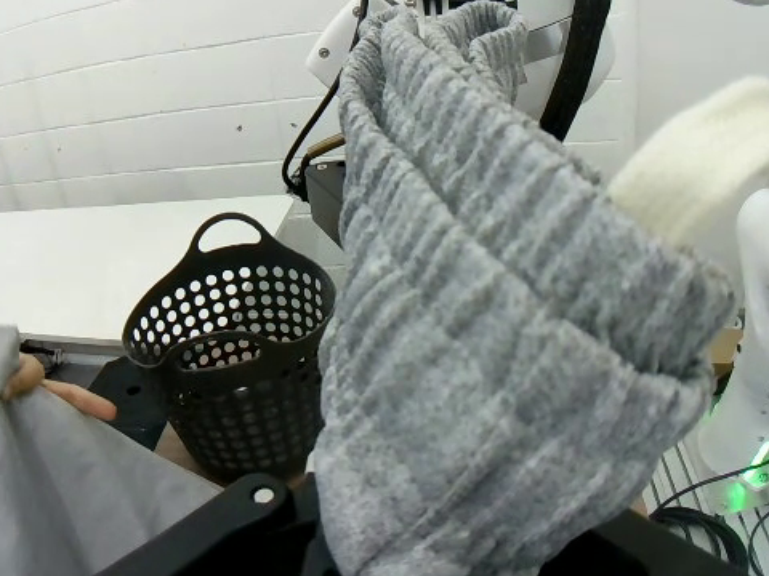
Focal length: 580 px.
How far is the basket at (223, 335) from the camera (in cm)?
69.6
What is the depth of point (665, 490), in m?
0.656
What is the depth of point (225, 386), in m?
0.554
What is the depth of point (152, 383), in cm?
57.4
